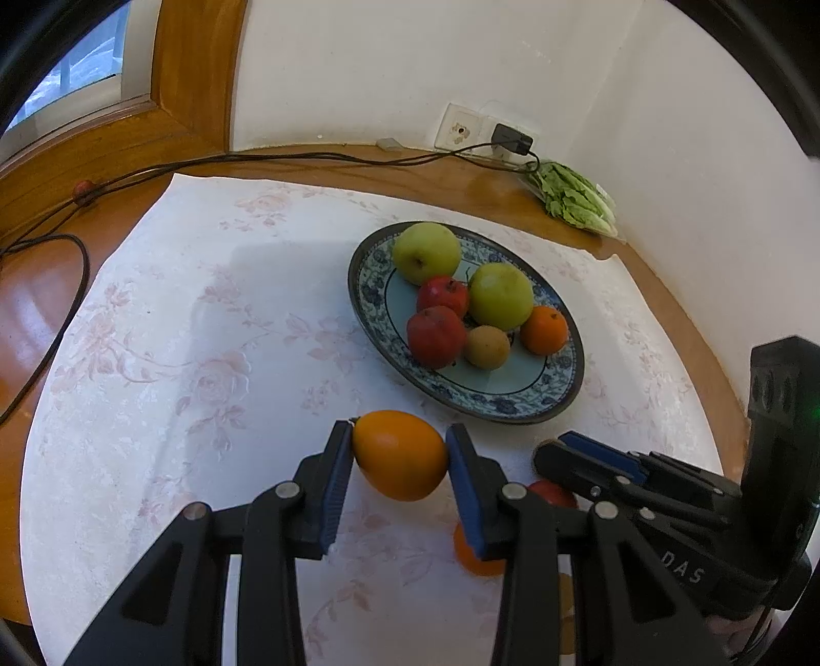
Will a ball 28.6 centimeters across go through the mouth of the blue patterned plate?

No.

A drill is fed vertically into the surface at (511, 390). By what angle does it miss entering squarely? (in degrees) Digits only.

9

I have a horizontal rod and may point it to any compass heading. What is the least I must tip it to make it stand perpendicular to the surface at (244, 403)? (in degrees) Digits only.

90

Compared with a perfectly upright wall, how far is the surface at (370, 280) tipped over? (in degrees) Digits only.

63

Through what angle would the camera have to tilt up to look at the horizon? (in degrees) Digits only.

46

